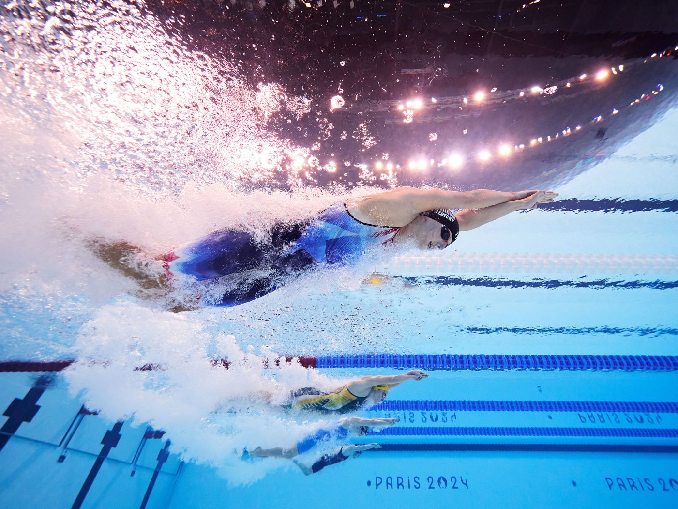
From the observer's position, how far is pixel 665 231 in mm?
3543

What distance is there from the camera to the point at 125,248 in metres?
2.27

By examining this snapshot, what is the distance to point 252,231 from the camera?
2223 mm

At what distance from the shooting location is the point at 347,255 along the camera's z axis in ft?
7.67

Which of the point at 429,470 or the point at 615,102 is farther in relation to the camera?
the point at 429,470

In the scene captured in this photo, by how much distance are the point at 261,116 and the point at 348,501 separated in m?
5.51

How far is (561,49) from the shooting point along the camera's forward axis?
2.17m

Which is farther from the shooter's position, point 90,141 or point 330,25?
point 90,141

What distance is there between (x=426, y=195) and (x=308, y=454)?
4155 millimetres

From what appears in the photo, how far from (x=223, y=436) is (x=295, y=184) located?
4.35 meters

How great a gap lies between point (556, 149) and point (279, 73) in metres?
2.57

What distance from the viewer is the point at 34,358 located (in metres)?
4.14

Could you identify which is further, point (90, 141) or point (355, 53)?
point (90, 141)

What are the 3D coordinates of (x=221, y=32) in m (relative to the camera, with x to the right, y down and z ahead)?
(-0.84, -1.57, 2.13)

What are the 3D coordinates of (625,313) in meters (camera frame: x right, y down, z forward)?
(4.16, 0.85, 4.55)

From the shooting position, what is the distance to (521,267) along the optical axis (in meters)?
3.84

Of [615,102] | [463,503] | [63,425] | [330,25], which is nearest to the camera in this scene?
[330,25]

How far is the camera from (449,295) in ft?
13.8

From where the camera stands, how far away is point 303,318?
4286 millimetres

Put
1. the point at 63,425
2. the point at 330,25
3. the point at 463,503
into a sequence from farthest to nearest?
the point at 463,503, the point at 63,425, the point at 330,25

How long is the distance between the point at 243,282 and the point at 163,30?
1.88 m

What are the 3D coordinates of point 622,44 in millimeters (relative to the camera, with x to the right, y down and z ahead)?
(1922, -1428, 2125)

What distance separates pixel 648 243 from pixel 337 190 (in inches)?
149
